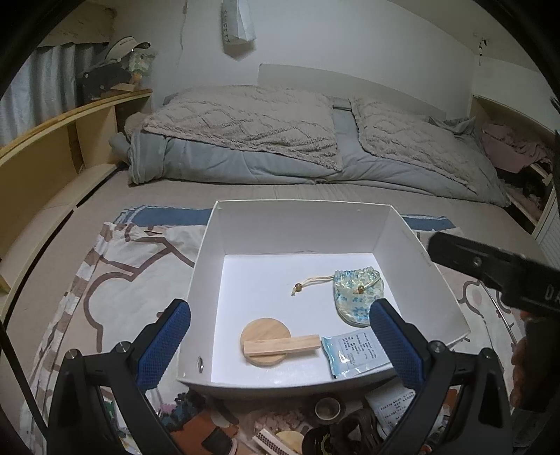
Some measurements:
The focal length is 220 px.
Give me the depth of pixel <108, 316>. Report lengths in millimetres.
248

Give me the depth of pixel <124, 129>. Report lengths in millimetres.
590

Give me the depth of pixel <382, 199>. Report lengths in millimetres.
643

